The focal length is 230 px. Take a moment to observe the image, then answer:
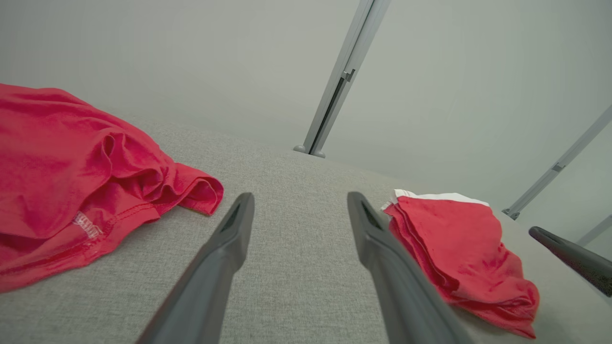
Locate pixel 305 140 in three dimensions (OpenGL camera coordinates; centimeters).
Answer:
(-0.2, 13.0, -75.0)

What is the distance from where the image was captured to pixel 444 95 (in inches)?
28.16

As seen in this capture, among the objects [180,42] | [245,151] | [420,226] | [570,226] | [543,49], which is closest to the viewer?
[420,226]

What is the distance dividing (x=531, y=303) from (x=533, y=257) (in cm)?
28.0

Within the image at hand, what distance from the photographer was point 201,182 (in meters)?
0.21

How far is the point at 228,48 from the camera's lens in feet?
1.86

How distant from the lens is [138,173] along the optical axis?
0.602ft

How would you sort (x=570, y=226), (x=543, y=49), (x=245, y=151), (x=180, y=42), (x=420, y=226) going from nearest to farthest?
(x=420, y=226) < (x=245, y=151) < (x=180, y=42) < (x=543, y=49) < (x=570, y=226)

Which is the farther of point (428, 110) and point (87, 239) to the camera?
point (428, 110)

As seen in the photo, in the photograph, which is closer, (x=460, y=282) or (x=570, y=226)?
(x=460, y=282)

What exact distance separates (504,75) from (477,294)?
80.1cm

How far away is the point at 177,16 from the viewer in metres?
0.52

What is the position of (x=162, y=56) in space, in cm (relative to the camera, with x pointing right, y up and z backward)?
(-34.7, 30.2, -55.7)

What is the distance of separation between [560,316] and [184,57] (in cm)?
84.0

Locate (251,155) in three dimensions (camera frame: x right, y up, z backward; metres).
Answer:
(-0.080, 0.038, -0.344)

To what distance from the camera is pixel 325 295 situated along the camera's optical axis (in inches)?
7.55

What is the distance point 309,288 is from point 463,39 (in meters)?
0.77

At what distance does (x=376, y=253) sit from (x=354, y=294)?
150 mm

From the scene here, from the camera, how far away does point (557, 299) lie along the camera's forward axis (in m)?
0.32

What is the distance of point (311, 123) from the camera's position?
71.8 centimetres

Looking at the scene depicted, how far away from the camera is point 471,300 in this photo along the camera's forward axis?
8.32 inches

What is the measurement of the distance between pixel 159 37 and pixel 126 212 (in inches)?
21.86

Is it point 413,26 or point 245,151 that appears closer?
point 245,151
